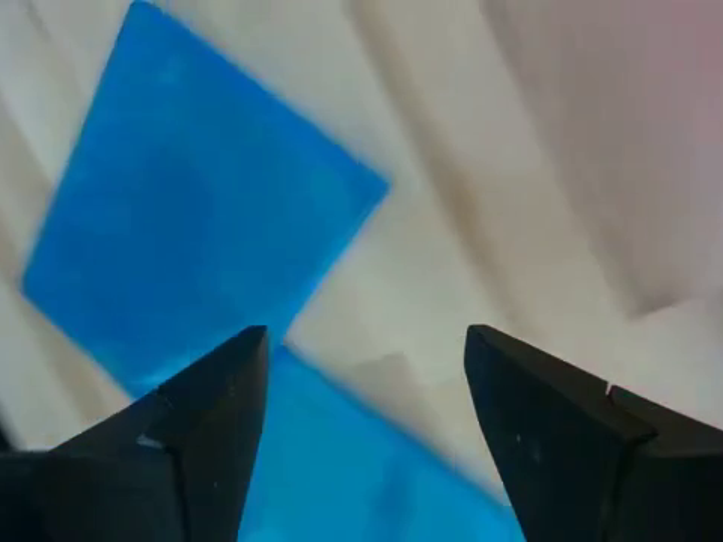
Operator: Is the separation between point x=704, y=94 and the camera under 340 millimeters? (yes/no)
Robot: yes
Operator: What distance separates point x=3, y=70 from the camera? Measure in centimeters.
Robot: Maybe 24 centimeters.
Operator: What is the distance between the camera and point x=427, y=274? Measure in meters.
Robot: 0.20 meters, roughly.
